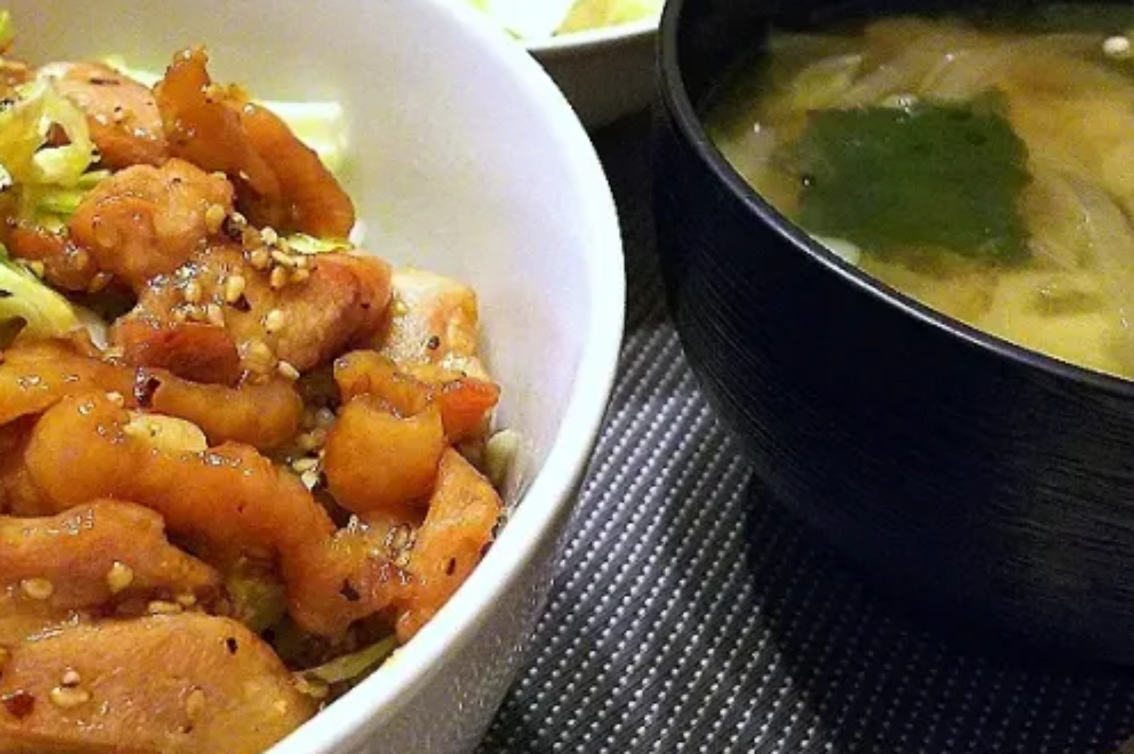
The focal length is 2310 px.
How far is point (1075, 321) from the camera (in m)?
0.27
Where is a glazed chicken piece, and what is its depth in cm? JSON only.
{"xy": [60, 647], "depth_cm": 22.1}
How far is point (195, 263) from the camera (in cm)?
25.9
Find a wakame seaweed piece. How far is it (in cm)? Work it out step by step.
Location: (915, 179)
Edge pixels: (796, 161), (1020, 193)
Size in the image = √((1020 - 796)² + (193 - 161)²) = 226 px
True size ≈ 2.9 cm
Depth = focal length · true size / size in the image = 2310 · 2.9 / 226 = 29.6 cm
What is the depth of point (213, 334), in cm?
25.0
